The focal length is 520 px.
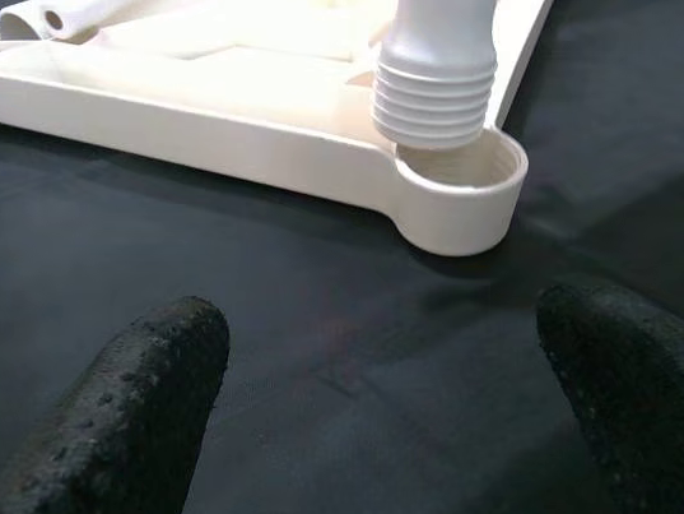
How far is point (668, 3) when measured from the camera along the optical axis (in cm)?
49.6

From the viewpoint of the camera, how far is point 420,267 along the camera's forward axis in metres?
0.218

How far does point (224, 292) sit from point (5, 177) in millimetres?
172

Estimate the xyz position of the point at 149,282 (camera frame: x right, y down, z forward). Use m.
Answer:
(-0.080, 0.011, 0.215)

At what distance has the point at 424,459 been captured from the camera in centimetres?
15.5

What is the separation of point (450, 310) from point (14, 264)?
0.623 feet

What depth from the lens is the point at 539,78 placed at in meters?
0.365

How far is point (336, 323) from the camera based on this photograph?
0.196 m

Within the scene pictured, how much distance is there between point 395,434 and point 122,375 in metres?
0.112

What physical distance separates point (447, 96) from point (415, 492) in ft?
0.444

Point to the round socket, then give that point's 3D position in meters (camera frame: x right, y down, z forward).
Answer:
[469, 195], at (0.052, -0.025, 0.209)

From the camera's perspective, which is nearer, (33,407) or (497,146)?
(33,407)

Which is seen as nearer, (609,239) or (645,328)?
(645,328)

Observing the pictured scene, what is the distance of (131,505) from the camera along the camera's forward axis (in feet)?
0.200

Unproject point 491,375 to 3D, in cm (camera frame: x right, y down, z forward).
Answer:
(5.1, 4.1, 17.6)

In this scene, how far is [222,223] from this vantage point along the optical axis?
0.807ft

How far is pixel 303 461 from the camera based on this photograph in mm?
156
